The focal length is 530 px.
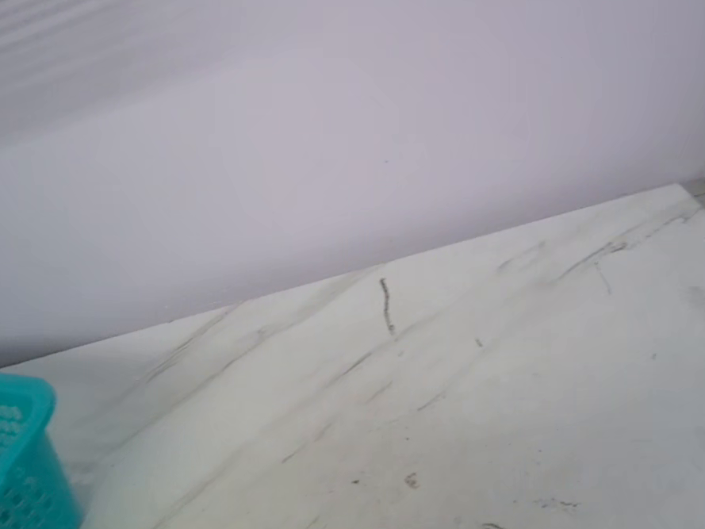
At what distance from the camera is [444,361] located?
0.405m

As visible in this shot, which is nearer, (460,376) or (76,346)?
(460,376)

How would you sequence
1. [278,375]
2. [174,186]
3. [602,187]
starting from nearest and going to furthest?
[278,375], [174,186], [602,187]

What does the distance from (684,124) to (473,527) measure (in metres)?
0.384

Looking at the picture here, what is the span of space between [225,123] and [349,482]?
28.6cm

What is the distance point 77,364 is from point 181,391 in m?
0.145

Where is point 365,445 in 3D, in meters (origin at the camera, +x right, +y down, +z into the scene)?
(0.008, 0.120, 0.365)

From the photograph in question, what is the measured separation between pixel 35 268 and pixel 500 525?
0.465 m

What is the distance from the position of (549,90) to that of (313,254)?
24.6 centimetres

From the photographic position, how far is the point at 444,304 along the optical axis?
17.73 inches

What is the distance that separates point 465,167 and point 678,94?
18.2 centimetres

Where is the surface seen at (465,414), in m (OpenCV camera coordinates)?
(0.078, 0.099, 0.365)

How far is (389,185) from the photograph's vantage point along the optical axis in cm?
49.3

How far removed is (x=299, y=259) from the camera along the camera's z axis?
1.730 feet

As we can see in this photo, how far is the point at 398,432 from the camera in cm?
36.6

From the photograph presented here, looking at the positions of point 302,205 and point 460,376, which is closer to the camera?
point 460,376

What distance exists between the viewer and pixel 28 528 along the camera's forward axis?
1.034 ft

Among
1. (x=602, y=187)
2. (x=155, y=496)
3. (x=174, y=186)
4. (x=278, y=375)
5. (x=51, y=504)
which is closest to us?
(x=51, y=504)

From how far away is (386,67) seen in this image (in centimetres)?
43.8

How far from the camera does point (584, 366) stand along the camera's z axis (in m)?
0.371

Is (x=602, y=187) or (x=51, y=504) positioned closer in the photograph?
(x=51, y=504)

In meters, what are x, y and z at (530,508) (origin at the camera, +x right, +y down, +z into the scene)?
(0.104, 0.135, 0.305)

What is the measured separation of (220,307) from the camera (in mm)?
548
